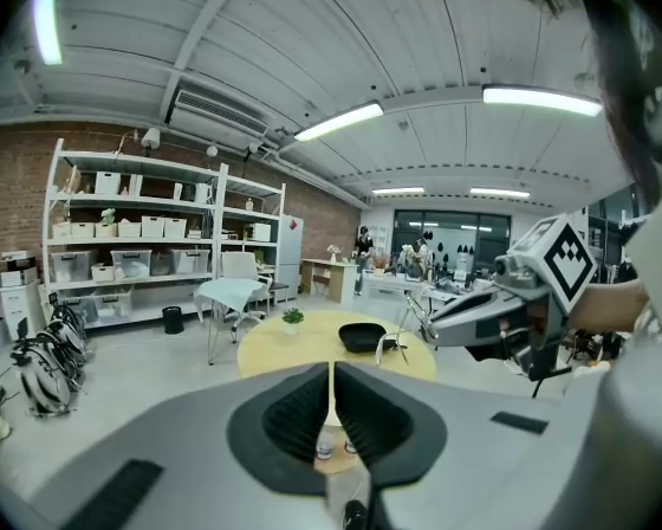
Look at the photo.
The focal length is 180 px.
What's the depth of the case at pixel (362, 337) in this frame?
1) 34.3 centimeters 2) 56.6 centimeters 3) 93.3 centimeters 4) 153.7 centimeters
2) 56.6 centimeters
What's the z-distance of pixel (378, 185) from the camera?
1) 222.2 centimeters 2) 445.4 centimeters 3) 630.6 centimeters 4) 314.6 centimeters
2) 445.4 centimeters
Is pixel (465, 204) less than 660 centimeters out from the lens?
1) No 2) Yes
2) Yes
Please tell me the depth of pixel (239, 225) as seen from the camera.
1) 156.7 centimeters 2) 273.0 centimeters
2) 273.0 centimeters
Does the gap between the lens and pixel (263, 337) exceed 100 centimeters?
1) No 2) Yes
1) No
